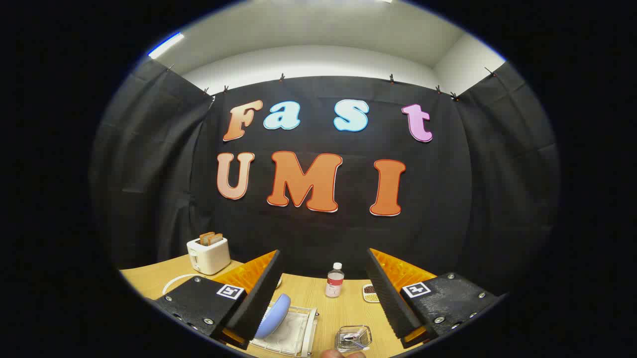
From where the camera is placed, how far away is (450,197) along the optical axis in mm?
658

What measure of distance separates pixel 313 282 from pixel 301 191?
48.9 cm

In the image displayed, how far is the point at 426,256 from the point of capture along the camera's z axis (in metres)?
0.636

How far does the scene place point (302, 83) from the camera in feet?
2.900

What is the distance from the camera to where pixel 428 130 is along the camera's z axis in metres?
0.725

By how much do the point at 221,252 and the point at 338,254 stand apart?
531 mm

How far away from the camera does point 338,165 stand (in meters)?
0.756

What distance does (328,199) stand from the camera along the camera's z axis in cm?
74.2

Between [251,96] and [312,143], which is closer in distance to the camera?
[312,143]

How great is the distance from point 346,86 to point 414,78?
0.724 metres

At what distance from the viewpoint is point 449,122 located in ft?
2.324

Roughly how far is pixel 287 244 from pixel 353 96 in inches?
39.55

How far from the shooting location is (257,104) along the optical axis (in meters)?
0.902

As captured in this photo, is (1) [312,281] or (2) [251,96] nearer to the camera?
(1) [312,281]

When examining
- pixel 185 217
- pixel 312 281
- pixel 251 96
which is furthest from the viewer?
pixel 251 96

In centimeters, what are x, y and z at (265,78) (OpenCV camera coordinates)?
(-48.7, -102.6, 101.9)

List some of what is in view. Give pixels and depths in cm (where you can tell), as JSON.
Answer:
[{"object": "wooden table", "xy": [343, 311]}, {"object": "blue plate", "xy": [274, 314]}, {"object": "white toaster", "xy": [208, 255], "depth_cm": 44.8}, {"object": "small clear basket", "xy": [353, 338]}, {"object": "white dish rack", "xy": [291, 335]}, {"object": "small bottle", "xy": [335, 280], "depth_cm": 45.8}]

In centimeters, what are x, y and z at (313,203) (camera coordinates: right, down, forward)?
(-4.5, 9.7, 75.0)
